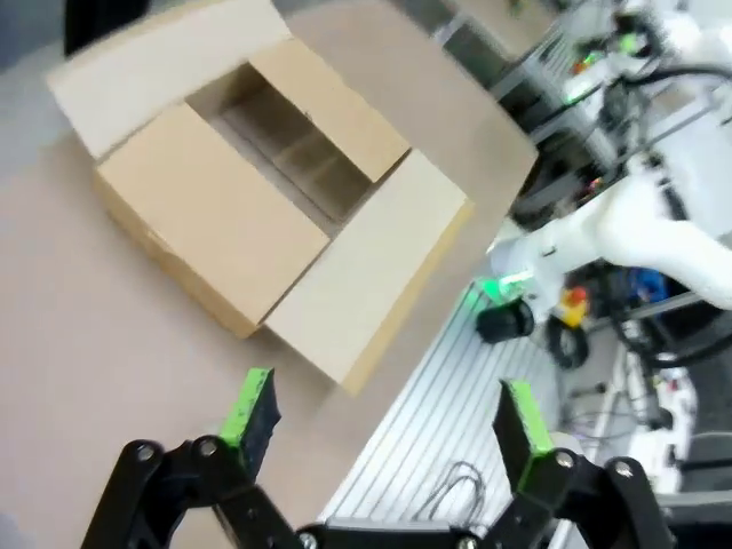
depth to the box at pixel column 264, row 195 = 43.6 cm
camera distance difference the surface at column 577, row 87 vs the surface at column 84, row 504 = 114.7 cm
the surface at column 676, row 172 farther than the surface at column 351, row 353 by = 101.9 cm
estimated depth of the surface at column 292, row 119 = 62.0 cm
